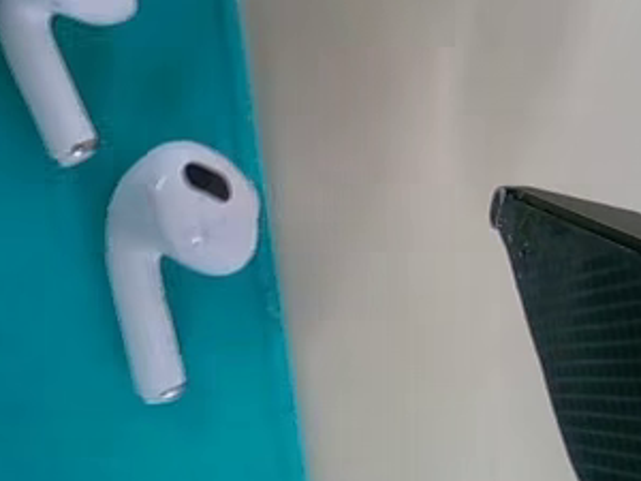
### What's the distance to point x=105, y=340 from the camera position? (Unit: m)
0.114m

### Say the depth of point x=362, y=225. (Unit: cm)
13.3cm

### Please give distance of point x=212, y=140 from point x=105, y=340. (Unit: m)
0.032m

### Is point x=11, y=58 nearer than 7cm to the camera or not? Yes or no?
No

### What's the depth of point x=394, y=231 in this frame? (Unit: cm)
13.5cm

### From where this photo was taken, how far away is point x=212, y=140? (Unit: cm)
12.2cm

